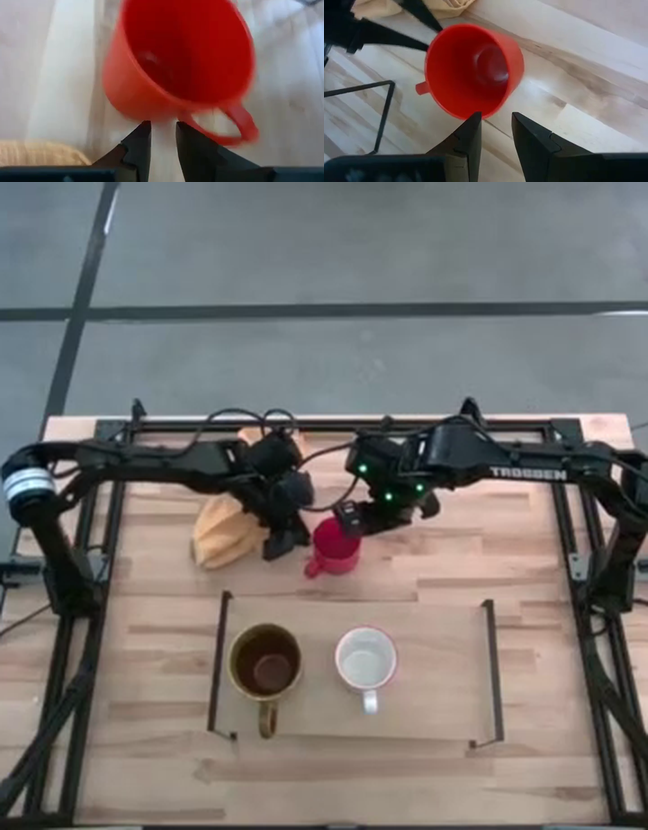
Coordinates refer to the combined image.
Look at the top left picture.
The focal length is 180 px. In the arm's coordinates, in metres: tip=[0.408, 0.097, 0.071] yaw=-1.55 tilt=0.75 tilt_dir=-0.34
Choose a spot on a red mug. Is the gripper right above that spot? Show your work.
Red mug: at (134, 103)
Going straight down, the gripper lands at: (137, 139)
Gap right in the picture ≈ -0.016 m
Gap up in the picture ≈ 0.017 m
Picture right, in the arm's axes = (cos(yaw), sin(yaw)) = (cos(-1.55), sin(-1.55)) = (0.021, -1.000)
Picture up, in the arm's axes = (-sin(yaw), cos(yaw)) = (1.000, 0.021)
Move = gap right · picture right + gap up · picture up = -0.016 · (0.021, -1.000) + 0.017 · (1.000, 0.021) = (0.017, 0.016) m
Target = tip + move = (0.408, 0.097) + (0.017, 0.016) = (0.425, 0.113) m
Distance to move = √(0.017² + 0.016²) = 0.023 m
Lined up (within 0.02 m)? 0.023 ≥ 0.02, so no
